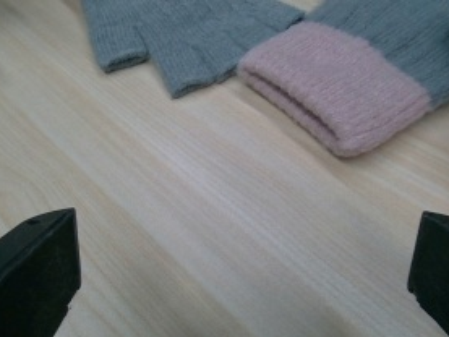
Not the length, the width: how wide is the pink cuff near (316, 70)?

approx. 77 millimetres

Estimate depth: the pink cuff near (316, 70).

approx. 164 millimetres

